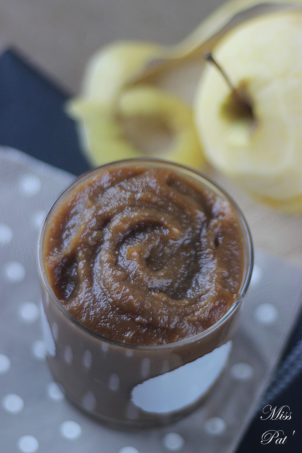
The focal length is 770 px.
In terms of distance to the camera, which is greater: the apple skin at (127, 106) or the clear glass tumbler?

The apple skin is deeper.

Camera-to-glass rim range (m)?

The camera is 0.266 m from the glass rim.

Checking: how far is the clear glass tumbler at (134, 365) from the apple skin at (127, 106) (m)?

approx 0.148 m

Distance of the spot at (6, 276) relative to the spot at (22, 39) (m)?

Close to 0.148 m.

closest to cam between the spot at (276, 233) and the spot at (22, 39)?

The spot at (276, 233), I think.

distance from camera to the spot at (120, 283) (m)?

0.236 m or so.

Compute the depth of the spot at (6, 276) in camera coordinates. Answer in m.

About 0.295 m.

